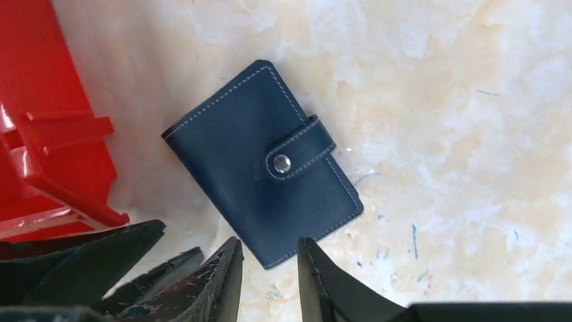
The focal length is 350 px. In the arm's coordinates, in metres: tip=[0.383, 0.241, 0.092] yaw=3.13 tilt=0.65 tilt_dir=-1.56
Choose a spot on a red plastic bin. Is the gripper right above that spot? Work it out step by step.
Red plastic bin: at (27, 173)
Going straight down, the gripper lands at: (274, 209)
Offset right in the image ≈ -0.097 m
Offset up in the image ≈ 0.031 m
Image right, in the arm's axes = (cos(yaw), sin(yaw)) = (cos(3.13), sin(3.13)) = (-1.000, 0.012)
Image up, in the arm's axes = (-sin(yaw), cos(yaw)) = (-0.012, -1.000)
Move = offset right · image right + offset up · image up = -0.097 · (-1.000, 0.012) + 0.031 · (-0.012, -1.000) = (0.097, -0.032) m
New position = tip + move = (0.383, 0.241) + (0.097, -0.032) = (0.480, 0.209) m
Distance to move = √(0.097² + (-0.032)²) = 0.102 m
Lined up (within 0.02 m)? 0.102 ≥ 0.02, so no
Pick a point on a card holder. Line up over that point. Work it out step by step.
Card holder: at (253, 148)
Going straight down, the gripper lands at: (274, 209)
Offset right in the image ≈ -0.012 m
Offset up in the image ≈ 0.036 m
Image right, in the arm's axes = (cos(yaw), sin(yaw)) = (cos(3.13), sin(3.13)) = (-1.000, 0.012)
Image up, in the arm's axes = (-sin(yaw), cos(yaw)) = (-0.012, -1.000)
Move = offset right · image right + offset up · image up = -0.012 · (-1.000, 0.012) + 0.036 · (-0.012, -1.000) = (0.012, -0.036) m
New position = tip + move = (0.383, 0.241) + (0.012, -0.036) = (0.395, 0.205) m
Distance to move = √(0.012² + (-0.036)²) = 0.038 m
Lined up already (within 0.02 m)? 0.038 ≥ 0.02, so no
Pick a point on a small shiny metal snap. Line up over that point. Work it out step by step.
Small shiny metal snap: at (281, 161)
Going straight down, the gripper lands at: (274, 209)
Offset right in the image ≈ 0.004 m
Offset up in the image ≈ 0.029 m
Image right, in the arm's axes = (cos(yaw), sin(yaw)) = (cos(3.13), sin(3.13)) = (-1.000, 0.012)
Image up, in the arm's axes = (-sin(yaw), cos(yaw)) = (-0.012, -1.000)
Move = offset right · image right + offset up · image up = 0.004 · (-1.000, 0.012) + 0.029 · (-0.012, -1.000) = (-0.004, -0.029) m
New position = tip + move = (0.383, 0.241) + (-0.004, -0.029) = (0.379, 0.212) m
Distance to move = √((-0.004)² + (-0.029)²) = 0.029 m
Lined up already (within 0.02 m)? 0.029 ≥ 0.02, so no
